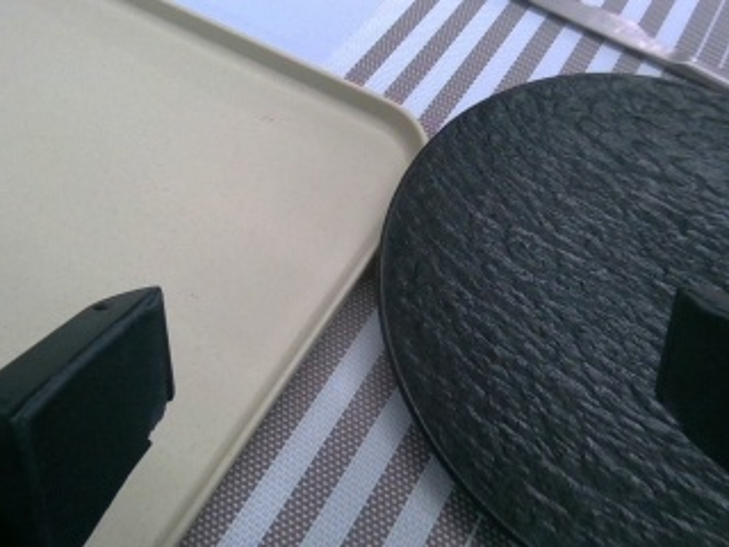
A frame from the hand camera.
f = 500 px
- At what distance from the camera does point (x=620, y=368) appear?
- Depth: 0.18 metres.
- Estimate the distance between the camera and point (x=440, y=418).
- 0.16 metres.
- depth of point (x=418, y=500)
- I'd say 0.17 metres.
